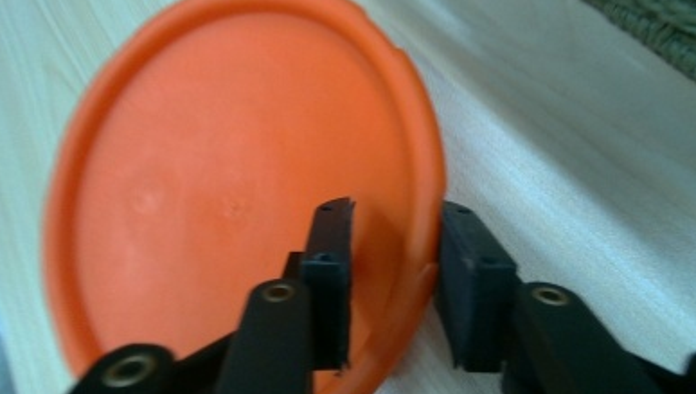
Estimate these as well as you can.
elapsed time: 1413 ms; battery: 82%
<question>Work out how much farther point (146,189) lies from the camera than point (527,346) does.</question>
<answer>8.5 cm</answer>
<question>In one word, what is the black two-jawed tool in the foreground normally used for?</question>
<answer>Gripping</answer>
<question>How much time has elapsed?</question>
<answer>The elapsed time is 1413 ms.</answer>
<question>which of point (15,198) and the orange plate at (231,193) does the camera see from farther away</question>
<answer>point (15,198)</answer>
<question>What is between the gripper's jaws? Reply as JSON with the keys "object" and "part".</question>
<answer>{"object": "orange plate or lid", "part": "rim"}</answer>
<question>Length of the straight line joining point (281,319) and point (146,189)?</question>
<answer>10.6 cm</answer>
<question>Taking depth into account, what's the distance between the orange plate at (231,193) and point (76,245)?</question>
<answer>7.5 cm</answer>
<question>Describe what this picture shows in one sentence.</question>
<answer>A black robotic gripper has its two jaws on either side of the rim of a round orange plate or lid, above a pale surface with a wood-like grain.</answer>
